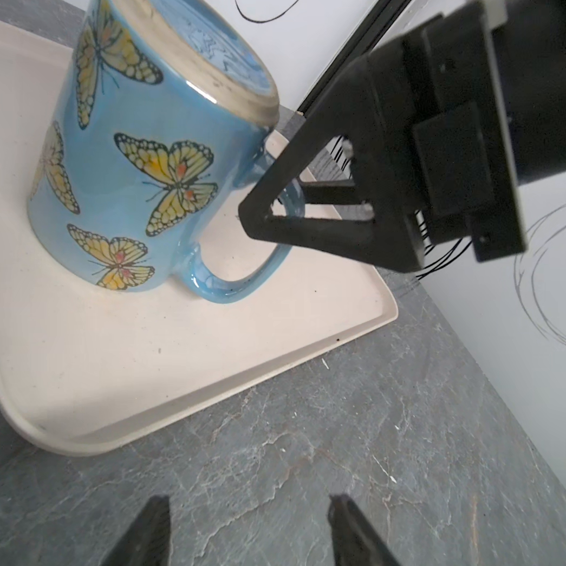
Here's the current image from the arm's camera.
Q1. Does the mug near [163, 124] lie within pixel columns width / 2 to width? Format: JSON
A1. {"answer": "no"}

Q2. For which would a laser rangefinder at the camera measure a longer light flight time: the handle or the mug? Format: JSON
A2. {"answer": "the handle"}

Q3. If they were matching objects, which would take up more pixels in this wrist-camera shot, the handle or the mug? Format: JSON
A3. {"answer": "the mug"}

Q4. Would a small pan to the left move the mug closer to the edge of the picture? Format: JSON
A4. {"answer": "no"}

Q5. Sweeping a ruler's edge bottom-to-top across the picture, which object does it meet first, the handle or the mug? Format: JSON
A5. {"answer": "the handle"}

